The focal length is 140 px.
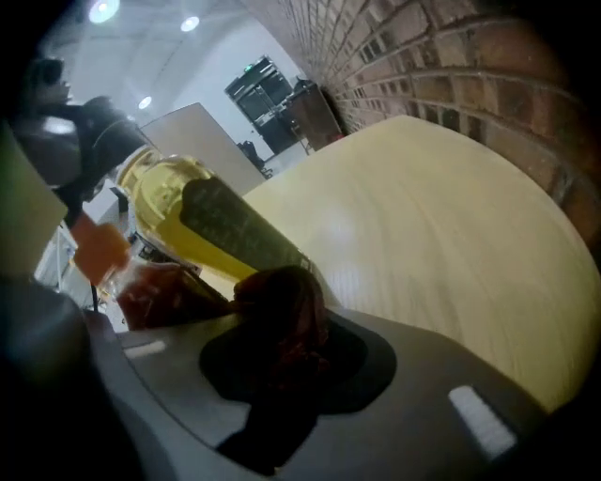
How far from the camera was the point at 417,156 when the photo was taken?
0.16 meters

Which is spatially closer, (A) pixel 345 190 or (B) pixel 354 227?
(B) pixel 354 227

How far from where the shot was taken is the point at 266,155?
435.8cm

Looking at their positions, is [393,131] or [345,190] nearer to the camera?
[345,190]

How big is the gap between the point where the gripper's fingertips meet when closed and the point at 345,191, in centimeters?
16.6

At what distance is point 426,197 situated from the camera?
0.12 m

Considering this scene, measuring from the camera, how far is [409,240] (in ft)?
0.35

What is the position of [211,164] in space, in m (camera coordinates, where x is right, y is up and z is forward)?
(-1.002, 0.786, 1.337)

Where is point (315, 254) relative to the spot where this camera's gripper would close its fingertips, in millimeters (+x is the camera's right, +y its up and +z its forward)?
(23, 32, 52)

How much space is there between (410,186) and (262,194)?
0.36 m

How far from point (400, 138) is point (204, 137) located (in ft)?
6.26

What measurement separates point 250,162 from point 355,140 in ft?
6.37

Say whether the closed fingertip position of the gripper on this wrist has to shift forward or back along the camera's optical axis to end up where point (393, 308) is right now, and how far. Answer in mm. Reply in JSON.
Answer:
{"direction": "back", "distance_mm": 21}

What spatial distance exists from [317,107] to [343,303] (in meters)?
1.82

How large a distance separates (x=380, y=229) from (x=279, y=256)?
10.1 centimetres

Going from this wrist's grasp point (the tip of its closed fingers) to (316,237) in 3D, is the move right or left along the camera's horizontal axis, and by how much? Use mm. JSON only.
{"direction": "right", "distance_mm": 26}

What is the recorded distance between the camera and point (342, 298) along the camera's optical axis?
0.369 feet

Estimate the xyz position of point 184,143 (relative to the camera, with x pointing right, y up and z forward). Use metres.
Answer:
(-1.199, 0.944, 1.054)

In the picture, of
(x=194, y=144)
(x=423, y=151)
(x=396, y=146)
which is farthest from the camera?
(x=194, y=144)

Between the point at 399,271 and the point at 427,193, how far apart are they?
96 millimetres

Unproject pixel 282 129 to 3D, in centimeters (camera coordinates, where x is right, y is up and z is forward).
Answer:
(-60.1, 331.5, 381.5)

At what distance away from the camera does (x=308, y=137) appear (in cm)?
148.9

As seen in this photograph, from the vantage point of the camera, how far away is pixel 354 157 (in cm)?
24.8

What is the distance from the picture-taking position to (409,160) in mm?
161

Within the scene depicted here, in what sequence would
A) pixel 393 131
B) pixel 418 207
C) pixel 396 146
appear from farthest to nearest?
pixel 393 131 → pixel 396 146 → pixel 418 207

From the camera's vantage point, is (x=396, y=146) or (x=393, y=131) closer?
(x=396, y=146)

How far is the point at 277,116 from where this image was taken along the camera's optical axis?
139.08 inches
